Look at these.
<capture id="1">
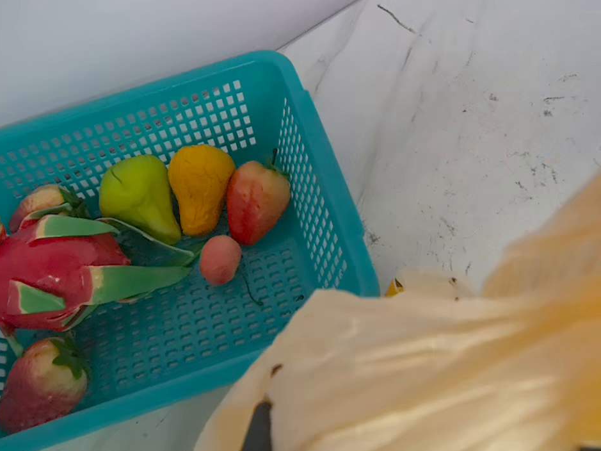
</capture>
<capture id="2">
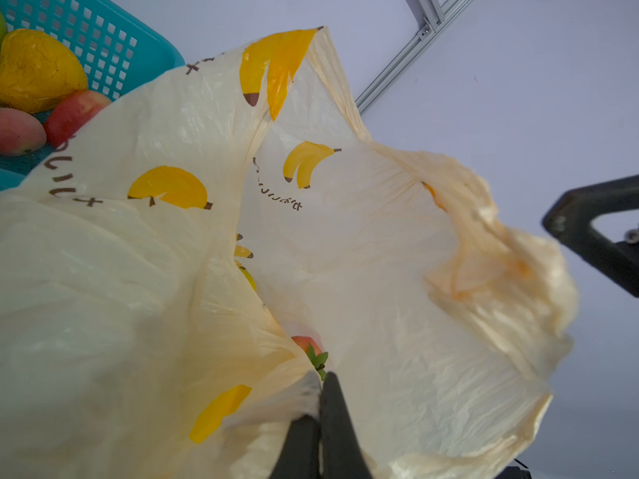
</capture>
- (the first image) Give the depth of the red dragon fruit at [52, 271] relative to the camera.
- Estimated at 33.9 cm.
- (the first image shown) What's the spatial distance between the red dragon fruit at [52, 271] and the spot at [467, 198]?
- Around 38.0 cm.
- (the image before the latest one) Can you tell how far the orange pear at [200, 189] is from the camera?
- The camera is 40.3 cm from the orange pear at [200, 189].
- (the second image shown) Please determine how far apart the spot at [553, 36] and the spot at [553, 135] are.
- Around 18.2 cm.
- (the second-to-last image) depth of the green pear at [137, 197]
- 39.2 cm.
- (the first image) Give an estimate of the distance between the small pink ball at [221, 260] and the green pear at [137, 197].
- Roughly 9.6 cm in a straight line.
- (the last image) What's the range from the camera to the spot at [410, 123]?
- I'd estimate 69.9 cm.
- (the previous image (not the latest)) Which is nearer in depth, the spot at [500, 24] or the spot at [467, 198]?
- The spot at [467, 198] is closest.
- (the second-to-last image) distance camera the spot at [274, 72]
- About 39.4 cm.
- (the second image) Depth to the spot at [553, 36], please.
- I'd say 52.0 cm.
